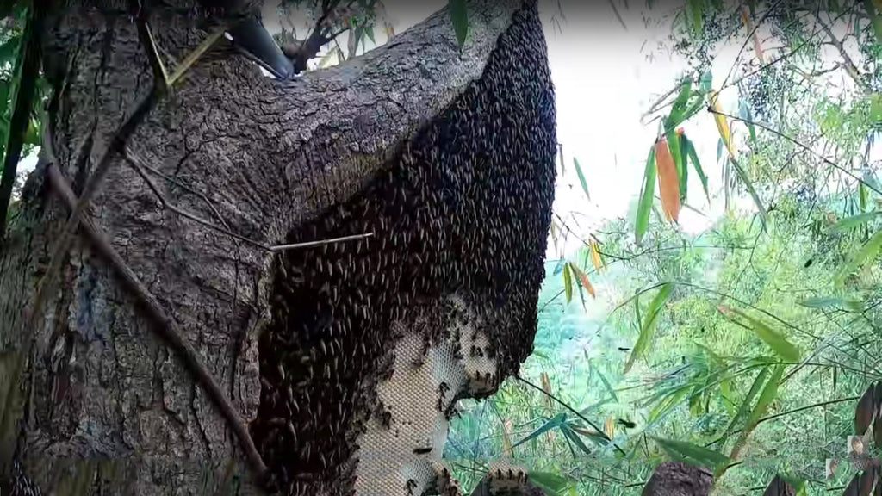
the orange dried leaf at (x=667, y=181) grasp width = 0.03 meters
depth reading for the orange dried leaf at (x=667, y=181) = 1.57 meters
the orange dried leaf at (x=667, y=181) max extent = 0.12 meters
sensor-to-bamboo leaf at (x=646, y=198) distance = 1.53 meters
